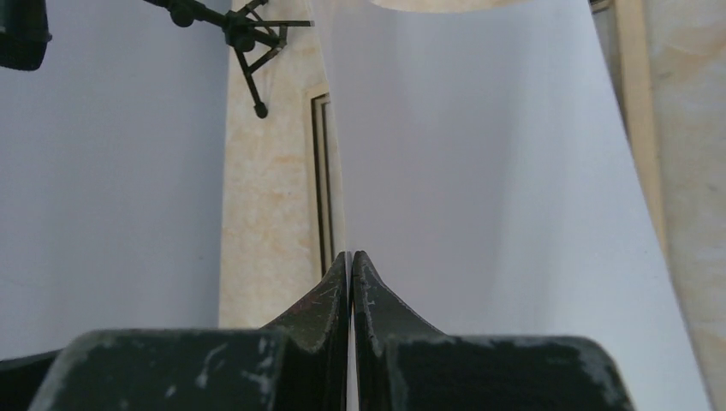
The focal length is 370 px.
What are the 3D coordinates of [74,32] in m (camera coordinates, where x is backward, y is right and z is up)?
(-0.479, -0.378, 0.229)

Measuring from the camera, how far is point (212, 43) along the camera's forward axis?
62.5 cm

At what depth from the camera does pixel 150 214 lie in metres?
0.569

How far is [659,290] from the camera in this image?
0.255 meters

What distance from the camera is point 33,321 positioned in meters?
0.467

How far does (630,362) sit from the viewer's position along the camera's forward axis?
26.4 cm

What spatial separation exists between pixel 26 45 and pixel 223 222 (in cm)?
33.6

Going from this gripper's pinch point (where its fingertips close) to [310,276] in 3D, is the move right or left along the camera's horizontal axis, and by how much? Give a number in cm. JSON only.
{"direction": "left", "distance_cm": 6.4}

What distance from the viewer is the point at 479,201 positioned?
0.322m

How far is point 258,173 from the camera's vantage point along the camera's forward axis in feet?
1.762

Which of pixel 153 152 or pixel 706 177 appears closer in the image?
pixel 706 177

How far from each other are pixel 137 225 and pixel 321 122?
0.335 metres

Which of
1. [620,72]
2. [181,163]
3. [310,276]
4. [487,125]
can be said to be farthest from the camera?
[181,163]

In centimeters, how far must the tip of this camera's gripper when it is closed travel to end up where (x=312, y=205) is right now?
31.2

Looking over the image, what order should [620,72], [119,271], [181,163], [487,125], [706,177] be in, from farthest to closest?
1. [181,163]
2. [119,271]
3. [487,125]
4. [620,72]
5. [706,177]

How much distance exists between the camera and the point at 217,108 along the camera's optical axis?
0.634 metres

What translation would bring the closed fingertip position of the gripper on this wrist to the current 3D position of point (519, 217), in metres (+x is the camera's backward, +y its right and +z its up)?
(-0.158, 0.134, 0.013)

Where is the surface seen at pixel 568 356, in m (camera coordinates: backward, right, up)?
(-0.032, 0.018, -0.013)

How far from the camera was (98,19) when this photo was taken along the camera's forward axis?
1.631 feet

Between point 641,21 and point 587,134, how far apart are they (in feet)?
0.261

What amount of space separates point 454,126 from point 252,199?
330 millimetres

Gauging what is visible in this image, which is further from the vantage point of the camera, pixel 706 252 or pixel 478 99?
pixel 478 99

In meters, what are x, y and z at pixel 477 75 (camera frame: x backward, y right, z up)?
(-0.327, 0.101, 0.117)

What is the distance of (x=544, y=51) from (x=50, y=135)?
1.882 feet

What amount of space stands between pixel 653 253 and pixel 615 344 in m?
0.072

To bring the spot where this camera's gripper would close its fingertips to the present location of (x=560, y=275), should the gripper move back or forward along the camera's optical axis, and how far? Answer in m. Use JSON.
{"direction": "forward", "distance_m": 0.140}
